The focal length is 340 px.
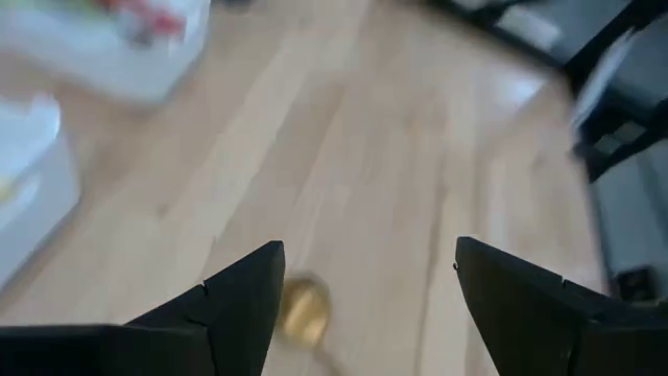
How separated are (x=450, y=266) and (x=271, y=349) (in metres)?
0.187

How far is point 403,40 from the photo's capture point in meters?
0.520

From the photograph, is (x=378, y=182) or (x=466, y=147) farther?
(x=466, y=147)

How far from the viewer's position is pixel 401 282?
1.009 feet

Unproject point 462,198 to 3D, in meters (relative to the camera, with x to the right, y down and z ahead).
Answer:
(0.145, 0.009, 0.387)

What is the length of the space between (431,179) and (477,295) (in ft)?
1.003

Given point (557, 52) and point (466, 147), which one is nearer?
point (466, 147)

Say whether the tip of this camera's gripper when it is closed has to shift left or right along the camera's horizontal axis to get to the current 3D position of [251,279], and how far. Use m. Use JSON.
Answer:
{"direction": "left", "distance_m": 0.030}

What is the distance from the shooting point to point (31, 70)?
297 mm

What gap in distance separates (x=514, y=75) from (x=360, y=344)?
1.745 feet

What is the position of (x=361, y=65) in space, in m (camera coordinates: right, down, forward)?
(0.034, -0.169, 0.454)

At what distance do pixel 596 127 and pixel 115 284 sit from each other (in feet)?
2.664

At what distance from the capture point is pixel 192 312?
62 millimetres

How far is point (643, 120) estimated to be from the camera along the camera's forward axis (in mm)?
629

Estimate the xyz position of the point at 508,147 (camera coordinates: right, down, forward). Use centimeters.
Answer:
(23.9, -6.0, 46.7)

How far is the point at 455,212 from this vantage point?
37.3 centimetres

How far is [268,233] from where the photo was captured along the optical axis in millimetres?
291

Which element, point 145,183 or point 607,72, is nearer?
point 145,183

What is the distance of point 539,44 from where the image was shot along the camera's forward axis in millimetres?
626

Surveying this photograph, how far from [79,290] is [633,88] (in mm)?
953

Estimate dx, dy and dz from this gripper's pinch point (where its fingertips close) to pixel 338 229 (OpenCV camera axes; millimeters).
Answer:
(-8, 16, 205)

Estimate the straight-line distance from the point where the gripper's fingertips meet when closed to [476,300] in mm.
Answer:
35

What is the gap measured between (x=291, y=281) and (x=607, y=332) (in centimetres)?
22.1

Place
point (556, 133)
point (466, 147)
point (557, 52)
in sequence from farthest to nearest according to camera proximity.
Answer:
point (557, 52) > point (556, 133) > point (466, 147)

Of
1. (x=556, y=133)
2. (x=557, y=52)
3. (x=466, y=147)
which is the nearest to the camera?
(x=466, y=147)

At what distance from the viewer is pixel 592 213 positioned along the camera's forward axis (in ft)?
1.491

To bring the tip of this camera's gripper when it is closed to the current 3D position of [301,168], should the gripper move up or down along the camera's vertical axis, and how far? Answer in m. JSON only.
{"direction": "up", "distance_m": 0.041}
